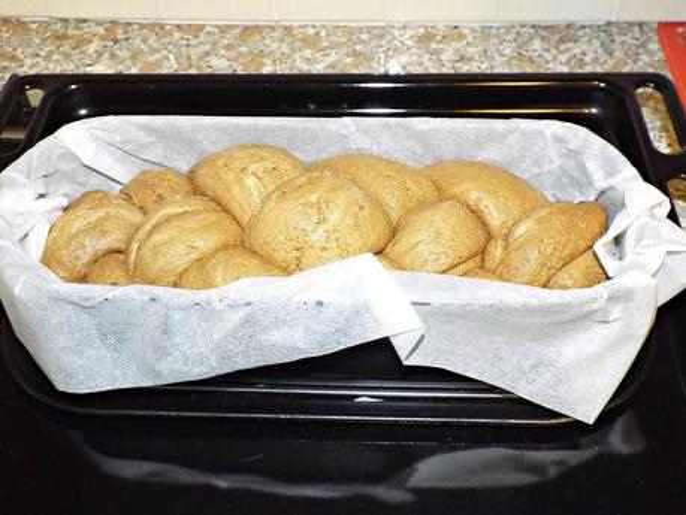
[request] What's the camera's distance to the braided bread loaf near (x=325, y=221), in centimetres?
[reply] Around 69.3 centimetres.
